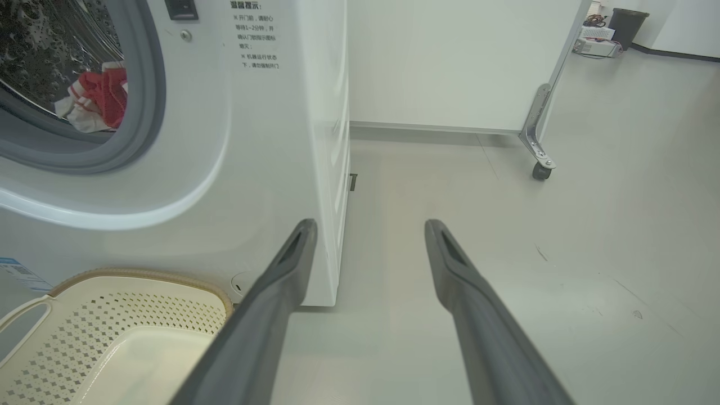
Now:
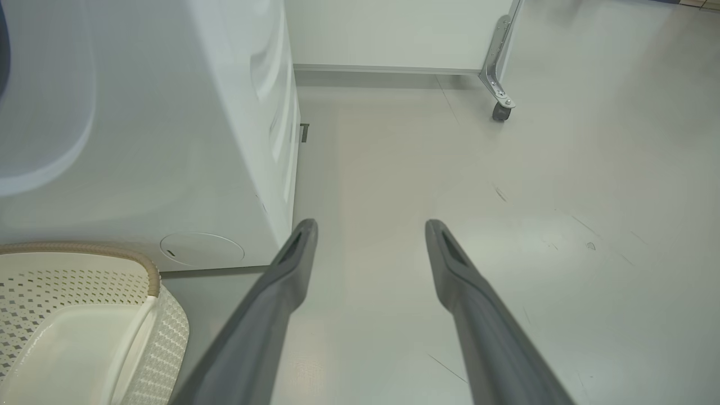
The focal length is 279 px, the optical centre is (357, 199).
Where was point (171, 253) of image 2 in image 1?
[238, 288]
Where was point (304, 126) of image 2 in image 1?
[352, 176]
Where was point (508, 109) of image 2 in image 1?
[549, 169]
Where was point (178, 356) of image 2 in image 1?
hidden
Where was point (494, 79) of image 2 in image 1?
[534, 139]
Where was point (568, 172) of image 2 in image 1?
[613, 236]
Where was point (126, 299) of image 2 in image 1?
[198, 327]
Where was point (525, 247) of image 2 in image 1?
[568, 311]
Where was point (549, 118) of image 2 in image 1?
[591, 179]
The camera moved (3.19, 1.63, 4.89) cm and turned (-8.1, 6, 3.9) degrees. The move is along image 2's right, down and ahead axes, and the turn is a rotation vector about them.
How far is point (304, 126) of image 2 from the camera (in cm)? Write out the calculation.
In image 1: (352, 176)
Lens distortion: small
Without the rotation = (352, 176) rotated by (8.1, -6, -3.9) degrees = (319, 137)
Disparity in x = 319 - 304 = 15 px
Pixels from centre = 319 - 357 = -38 px
Depth = (focal length * move right - pixels from centre * move ahead) / disparity = (279 * 3.19 - (-38) * 4.89) / 15 = (890.01 - (-185.82)) / 15 = 1075.83 / 15 = 71.7 cm
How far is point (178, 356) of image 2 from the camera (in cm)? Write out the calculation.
In image 1: hidden, so can't triangulate
Depth by eye: about 33.7 cm
